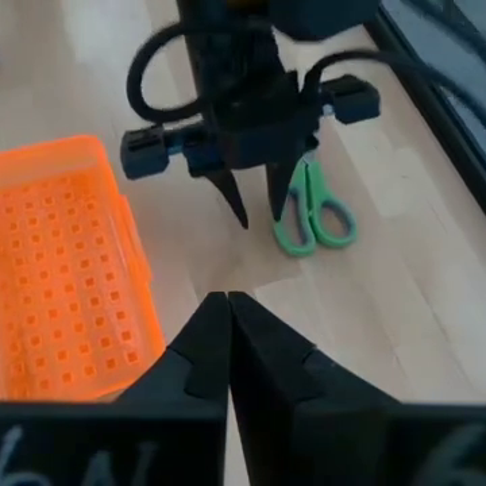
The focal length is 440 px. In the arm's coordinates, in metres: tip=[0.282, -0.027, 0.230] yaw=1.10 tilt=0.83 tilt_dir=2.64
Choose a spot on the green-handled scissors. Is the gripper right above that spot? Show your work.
Green-handled scissors: at (312, 218)
Spot straight below the gripper: (185, 415)
Gap right in the picture ≈ 0.115 m
Gap up in the picture ≈ 0.169 m
Picture right, in the arm's axes = (cos(yaw), sin(yaw)) = (cos(1.10), sin(1.10)) = (0.454, 0.891)
Picture up, in the arm's axes = (-sin(yaw), cos(yaw)) = (-0.891, 0.454)
Move = gap right · picture right + gap up · picture up = 0.115 · (0.454, 0.891) + 0.169 · (-0.891, 0.454) = (-0.098, 0.179) m
New position = tip + move = (0.282, -0.027) + (-0.098, 0.179) = (0.184, 0.152) m
Length of the move = √((-0.098)² + 0.179²) = 0.204 m
Lined up (within 0.02 m)? 0.204 ≥ 0.02, so no
